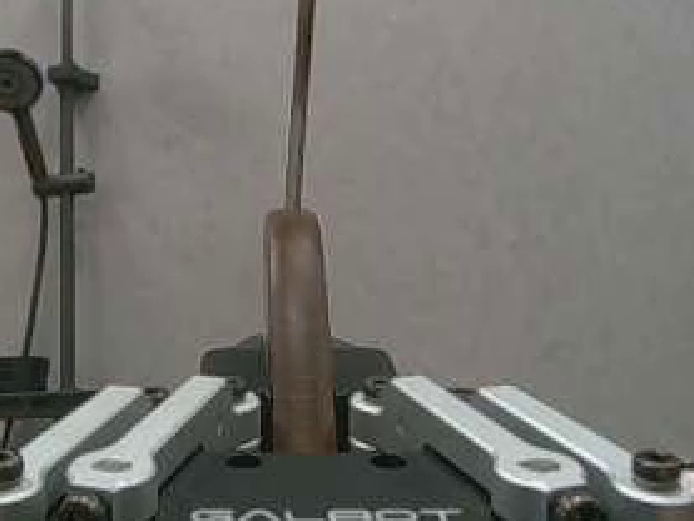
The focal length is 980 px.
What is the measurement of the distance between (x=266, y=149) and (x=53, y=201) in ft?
1.299

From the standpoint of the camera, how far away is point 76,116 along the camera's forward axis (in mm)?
1722

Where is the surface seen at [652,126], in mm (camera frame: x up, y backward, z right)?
(213, -1574, 475)

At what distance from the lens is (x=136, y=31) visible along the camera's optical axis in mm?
1721

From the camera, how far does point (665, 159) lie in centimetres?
156.7

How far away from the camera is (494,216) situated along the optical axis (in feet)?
5.238

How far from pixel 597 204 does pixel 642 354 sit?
0.235 metres

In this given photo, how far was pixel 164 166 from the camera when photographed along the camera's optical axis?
168.9cm

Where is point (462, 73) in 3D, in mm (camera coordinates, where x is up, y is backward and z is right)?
(310, -1625, 189)

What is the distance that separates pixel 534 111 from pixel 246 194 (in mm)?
493

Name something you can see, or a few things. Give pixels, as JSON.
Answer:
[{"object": "wooden hanger", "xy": [299, 314]}, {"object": "metal hook", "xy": [309, 11]}]

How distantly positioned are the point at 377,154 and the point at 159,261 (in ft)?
1.360

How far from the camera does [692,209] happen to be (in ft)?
5.096

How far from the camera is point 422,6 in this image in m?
1.646

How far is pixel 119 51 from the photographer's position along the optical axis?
172.3 cm
